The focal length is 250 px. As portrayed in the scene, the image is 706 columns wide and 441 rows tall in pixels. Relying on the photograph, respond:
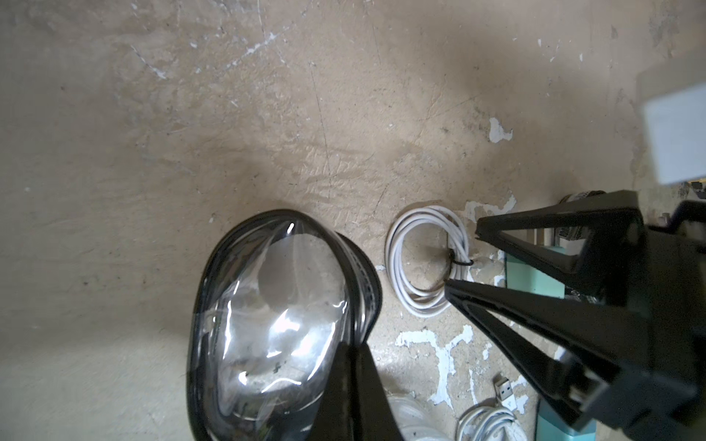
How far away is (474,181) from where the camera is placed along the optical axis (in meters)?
0.205

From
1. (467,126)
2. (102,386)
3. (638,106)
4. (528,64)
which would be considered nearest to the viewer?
(102,386)

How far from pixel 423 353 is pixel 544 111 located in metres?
0.244

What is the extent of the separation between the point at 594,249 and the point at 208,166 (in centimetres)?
22.5

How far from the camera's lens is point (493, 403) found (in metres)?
0.207

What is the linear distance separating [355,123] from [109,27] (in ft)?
0.428

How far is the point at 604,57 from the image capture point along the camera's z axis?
0.289 m

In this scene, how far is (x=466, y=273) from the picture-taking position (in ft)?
0.641

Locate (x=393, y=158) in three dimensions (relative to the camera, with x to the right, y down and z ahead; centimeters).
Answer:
(3.0, -4.0, 17.6)

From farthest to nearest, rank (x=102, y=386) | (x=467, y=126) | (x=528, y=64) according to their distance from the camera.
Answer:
(x=528, y=64)
(x=467, y=126)
(x=102, y=386)

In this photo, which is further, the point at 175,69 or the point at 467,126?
the point at 467,126

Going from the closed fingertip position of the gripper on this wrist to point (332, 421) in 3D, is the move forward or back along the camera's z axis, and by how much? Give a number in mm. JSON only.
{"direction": "back", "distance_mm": 35}

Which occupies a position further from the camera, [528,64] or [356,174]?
[528,64]

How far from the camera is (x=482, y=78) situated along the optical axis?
21.2 cm

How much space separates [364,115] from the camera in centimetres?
16.8

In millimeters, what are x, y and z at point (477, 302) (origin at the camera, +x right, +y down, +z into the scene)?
(69, 43, 135)

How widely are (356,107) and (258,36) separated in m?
0.068

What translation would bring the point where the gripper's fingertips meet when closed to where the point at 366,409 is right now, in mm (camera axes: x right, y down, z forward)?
(4, -4, -31)

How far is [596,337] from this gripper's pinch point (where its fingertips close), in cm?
9.2

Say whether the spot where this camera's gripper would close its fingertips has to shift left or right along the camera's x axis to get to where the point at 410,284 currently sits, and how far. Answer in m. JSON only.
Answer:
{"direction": "right", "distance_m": 0.043}

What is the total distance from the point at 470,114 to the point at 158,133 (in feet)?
0.713

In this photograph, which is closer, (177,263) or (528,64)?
(177,263)

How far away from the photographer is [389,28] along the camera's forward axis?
0.585ft

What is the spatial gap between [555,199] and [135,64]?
339 mm

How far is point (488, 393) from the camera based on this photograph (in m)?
0.205

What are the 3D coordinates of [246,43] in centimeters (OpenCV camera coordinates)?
(-6.0, -9.4, 14.2)

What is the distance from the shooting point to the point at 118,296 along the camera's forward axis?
117 millimetres
